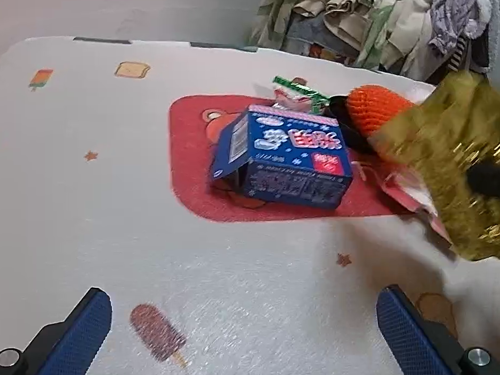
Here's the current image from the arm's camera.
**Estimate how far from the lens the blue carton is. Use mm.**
238 mm.

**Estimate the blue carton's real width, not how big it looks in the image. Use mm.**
113 mm.

